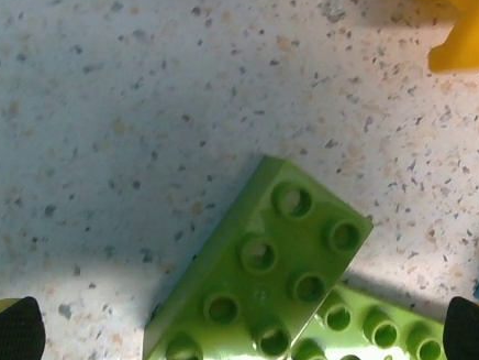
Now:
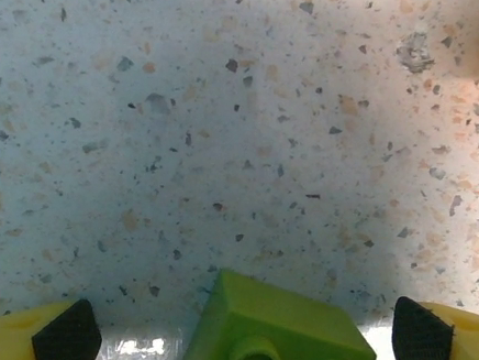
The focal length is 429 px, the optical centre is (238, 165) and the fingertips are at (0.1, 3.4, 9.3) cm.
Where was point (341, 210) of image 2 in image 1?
[280, 124]
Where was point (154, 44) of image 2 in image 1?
out of view
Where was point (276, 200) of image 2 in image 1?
[231, 115]
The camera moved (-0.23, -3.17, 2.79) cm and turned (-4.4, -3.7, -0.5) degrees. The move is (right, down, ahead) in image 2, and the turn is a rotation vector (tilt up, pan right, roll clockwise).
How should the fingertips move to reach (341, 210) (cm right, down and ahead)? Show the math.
In image 1: (280, 124)
Lens distortion: small
Without the rotation = (280, 124) rotated by (4.4, 3.7, 0.5) degrees = (309, 90)
Parallax in y = 90 − 210 = -120 px
Pixels from centre = 90 − 165 = -75 px
Depth = (focal length × move down − pixels from centre × move ahead) ÷ parallax = (429 × (-3.17) − (-75) × 2.79) ÷ (-120) = (-1359.93 − (-209.25)) ÷ (-120) = -1150.68 ÷ (-120) = 9.6 cm
Right of the camera = (x − centre x) × depth ÷ focal length = (341 − 238) × 9.6 ÷ 429 = 2.3 cm
Down from the camera = (y − centre y) × depth ÷ focal length = (210 − 165) × 9.6 ÷ 429 = 1.0 cm
From the fingertips = (right, down, depth) − fingertips = (2.3, 1.0, 9.6) − (0.1, 3.4, 9.3) = (2.2, -2.4, 0.3) cm
Between the fingers? no
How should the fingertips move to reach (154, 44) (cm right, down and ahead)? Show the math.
In image 1: out of view, so can't triangulate
Estimated depth ≈ 8.6 cm
Right of the camera = (x − centre x) × depth ÷ focal length = (154 − 238) × 8.6 ÷ 429 = -1.7 cm
Down from the camera = (y − centre y) × depth ÷ focal length = (44 − 165) × 8.6 ÷ 429 = -2.4 cm
From the fingertips = (right, down, depth) − fingertips = (-1.7, -2.4, 8.6) − (0.1, 3.4, 9.3) = (-1.8, -5.8, -0.7) cm
Between the fingers? no
